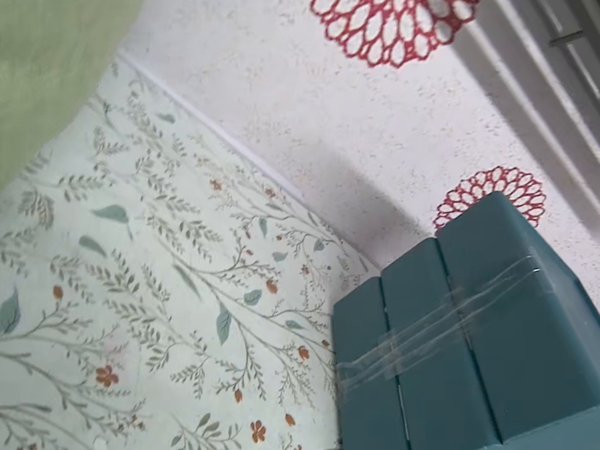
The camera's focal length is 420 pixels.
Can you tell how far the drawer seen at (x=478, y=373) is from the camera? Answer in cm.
31.1 cm
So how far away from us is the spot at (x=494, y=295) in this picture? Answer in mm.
332 mm
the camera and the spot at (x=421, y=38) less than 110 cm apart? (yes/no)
yes
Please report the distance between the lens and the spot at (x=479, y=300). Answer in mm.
339 mm
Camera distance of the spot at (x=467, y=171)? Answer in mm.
606 mm
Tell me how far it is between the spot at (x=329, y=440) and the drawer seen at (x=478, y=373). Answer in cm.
15.1 cm
